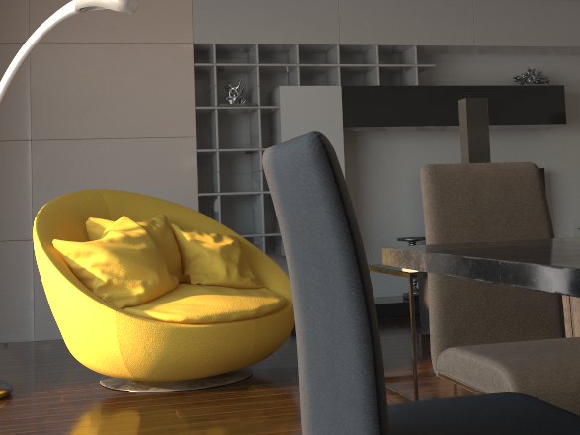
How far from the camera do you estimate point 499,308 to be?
2.41 meters

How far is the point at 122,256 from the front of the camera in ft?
13.9

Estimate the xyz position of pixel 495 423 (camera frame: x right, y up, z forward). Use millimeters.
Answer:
(338, -338, 1461)

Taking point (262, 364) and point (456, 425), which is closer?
point (456, 425)

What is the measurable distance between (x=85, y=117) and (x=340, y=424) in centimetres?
522

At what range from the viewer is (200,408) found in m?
3.87

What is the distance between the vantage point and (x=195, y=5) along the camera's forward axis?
6.37 m

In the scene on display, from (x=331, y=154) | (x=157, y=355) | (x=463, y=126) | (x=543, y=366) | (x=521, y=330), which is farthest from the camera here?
(x=157, y=355)

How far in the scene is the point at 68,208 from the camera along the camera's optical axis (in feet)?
15.3

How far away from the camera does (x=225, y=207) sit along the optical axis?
6793 millimetres

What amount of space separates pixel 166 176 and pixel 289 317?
208 centimetres

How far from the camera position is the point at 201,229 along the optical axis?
5.23 m

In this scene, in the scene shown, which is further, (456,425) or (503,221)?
(503,221)

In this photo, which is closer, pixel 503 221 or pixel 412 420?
pixel 412 420

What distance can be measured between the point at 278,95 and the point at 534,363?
15.7 feet

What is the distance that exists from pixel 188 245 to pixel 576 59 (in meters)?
4.37

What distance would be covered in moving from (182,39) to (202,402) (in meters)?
3.22

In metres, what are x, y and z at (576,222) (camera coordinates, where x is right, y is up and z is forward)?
(2.48, -0.04, 7.52)

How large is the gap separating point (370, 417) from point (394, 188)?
5.99m

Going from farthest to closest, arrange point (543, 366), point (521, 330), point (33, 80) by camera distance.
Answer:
1. point (33, 80)
2. point (521, 330)
3. point (543, 366)

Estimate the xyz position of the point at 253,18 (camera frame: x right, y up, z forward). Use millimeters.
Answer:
(-276, 1504, 6474)

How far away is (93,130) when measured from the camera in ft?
20.4

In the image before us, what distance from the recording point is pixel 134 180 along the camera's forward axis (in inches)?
247
